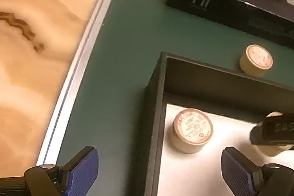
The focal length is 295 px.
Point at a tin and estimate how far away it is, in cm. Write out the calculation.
Position in the image: (191, 130)
Endpoints: (182, 152), (200, 111)
Size in pixels = sqrt((200 - 182)**2 + (152 - 111)**2) = 45 px
Actual size ~ 4.5 cm
Distance = focal length * actual size / size in pixels = 295 * 4.5 / 45 = 29.5 cm
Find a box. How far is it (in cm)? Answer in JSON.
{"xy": [152, 112], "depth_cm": 25.1}
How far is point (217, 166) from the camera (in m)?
0.292
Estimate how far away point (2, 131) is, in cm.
26.4
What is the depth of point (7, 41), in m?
0.329
